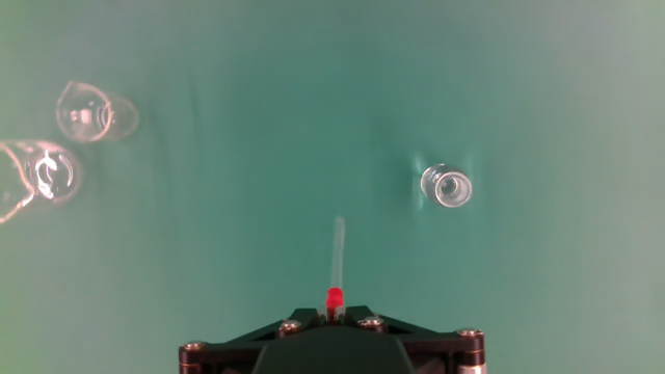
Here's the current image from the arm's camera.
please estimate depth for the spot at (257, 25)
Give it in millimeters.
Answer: 545 millimeters
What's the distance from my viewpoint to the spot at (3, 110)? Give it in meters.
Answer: 0.571 meters
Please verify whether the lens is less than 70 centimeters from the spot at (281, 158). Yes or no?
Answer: yes
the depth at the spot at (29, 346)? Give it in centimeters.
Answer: 60.8 centimeters
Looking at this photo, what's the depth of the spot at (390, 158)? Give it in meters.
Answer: 0.555 meters
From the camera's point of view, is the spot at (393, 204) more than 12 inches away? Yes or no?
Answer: yes
